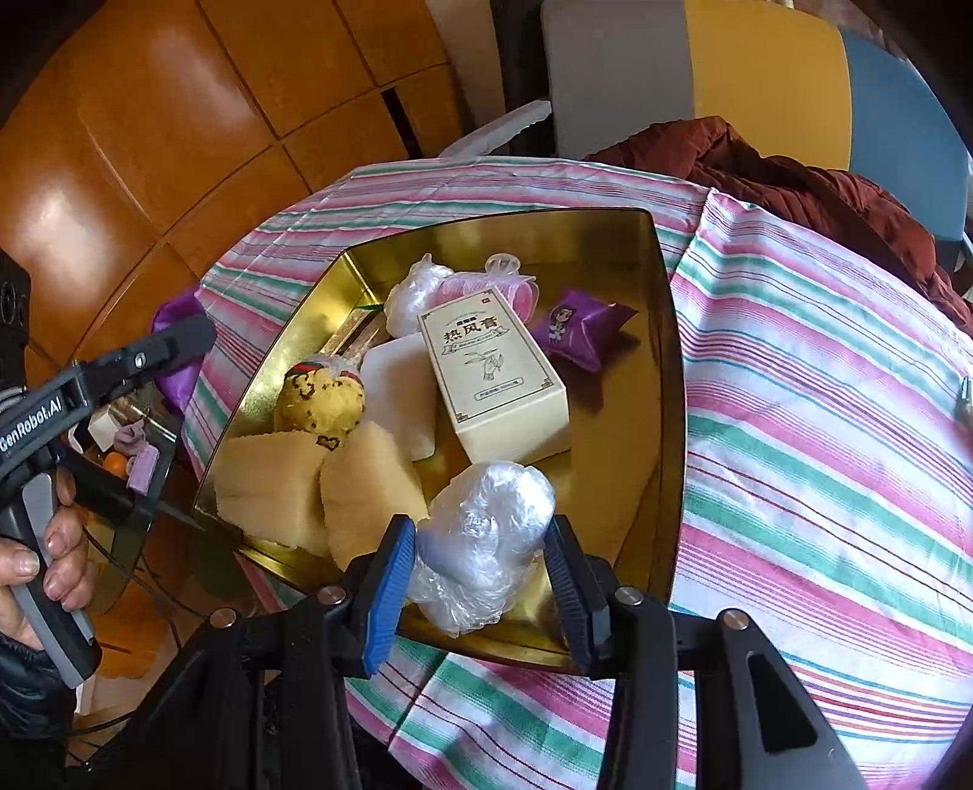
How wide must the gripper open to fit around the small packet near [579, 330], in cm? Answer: About 4.1 centimeters.
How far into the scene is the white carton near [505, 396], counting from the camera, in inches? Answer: Looks like 6.5 inches.
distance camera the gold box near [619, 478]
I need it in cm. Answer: 18.4 centimeters, roughly.
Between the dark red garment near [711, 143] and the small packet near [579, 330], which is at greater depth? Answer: I'd go with the dark red garment.
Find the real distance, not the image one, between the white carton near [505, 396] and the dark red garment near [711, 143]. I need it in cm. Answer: Estimated: 53.0 centimeters.
